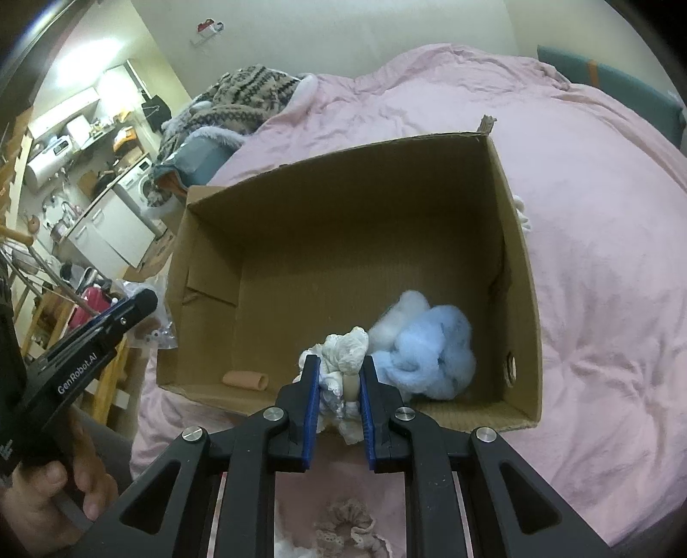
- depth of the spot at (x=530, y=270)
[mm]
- It's roughly 111 millimetres from the lens.
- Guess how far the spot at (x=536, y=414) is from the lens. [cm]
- Roughly 9.4 centimetres from the viewpoint.
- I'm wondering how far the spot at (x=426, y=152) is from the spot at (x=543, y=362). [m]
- Looks like 0.200 metres.
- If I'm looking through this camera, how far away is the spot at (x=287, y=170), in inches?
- I'd estimate 7.4 inches.
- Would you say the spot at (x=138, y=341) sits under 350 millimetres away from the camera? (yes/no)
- yes
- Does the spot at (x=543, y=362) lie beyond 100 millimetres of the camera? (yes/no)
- yes
